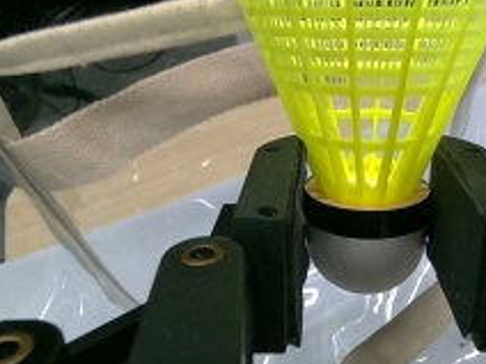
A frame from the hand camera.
What depth does the camera see the surface at [255, 72] at?
203 mm

Compute the norm of the vector from the surface at [40, 301] to the surface at [273, 136].
199 mm

The surface at [271, 280] is it farther from camera than the surface at [273, 136]?
no

ok so the surface at [335, 330] and the surface at [40, 301], which one is further away from the camera in this shot
the surface at [40, 301]

